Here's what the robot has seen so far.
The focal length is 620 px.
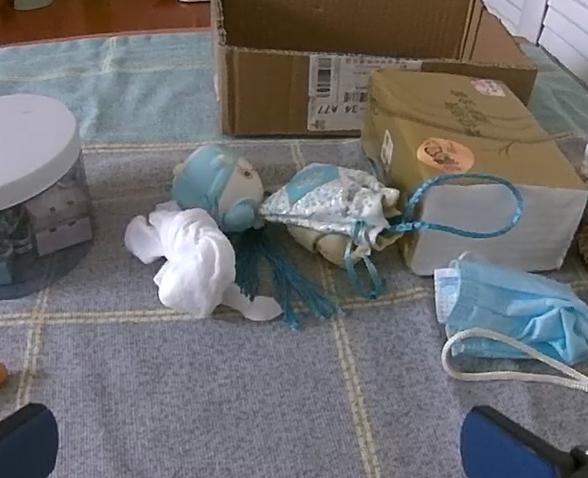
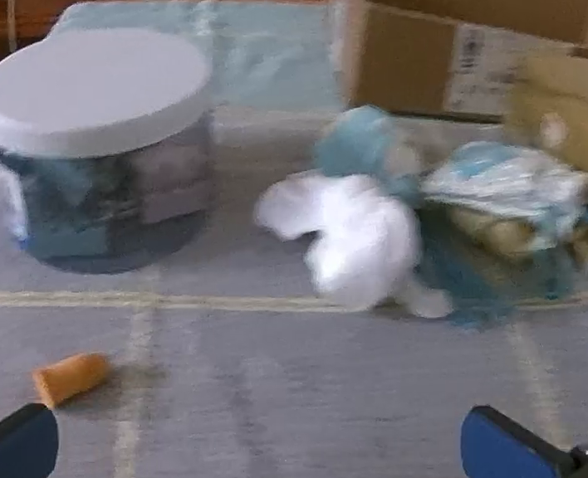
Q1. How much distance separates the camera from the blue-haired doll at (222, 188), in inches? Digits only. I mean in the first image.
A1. 12.6

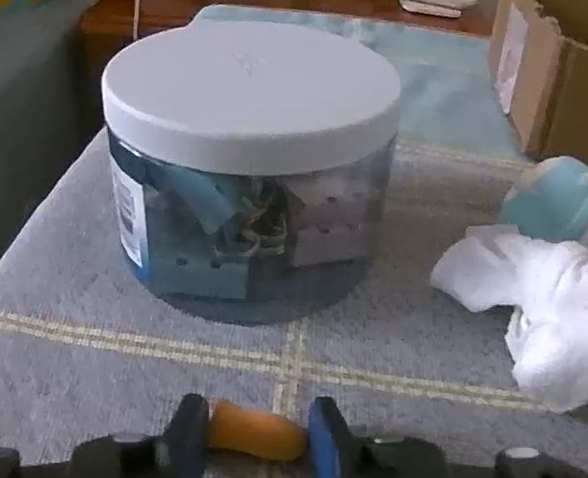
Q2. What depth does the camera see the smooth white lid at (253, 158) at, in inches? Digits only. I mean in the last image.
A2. 6.5

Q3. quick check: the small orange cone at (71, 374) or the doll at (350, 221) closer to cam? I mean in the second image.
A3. small orange cone

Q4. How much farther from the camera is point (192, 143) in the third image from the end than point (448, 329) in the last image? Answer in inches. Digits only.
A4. 8.5

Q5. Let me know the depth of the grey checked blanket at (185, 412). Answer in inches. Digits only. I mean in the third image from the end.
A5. 10.1

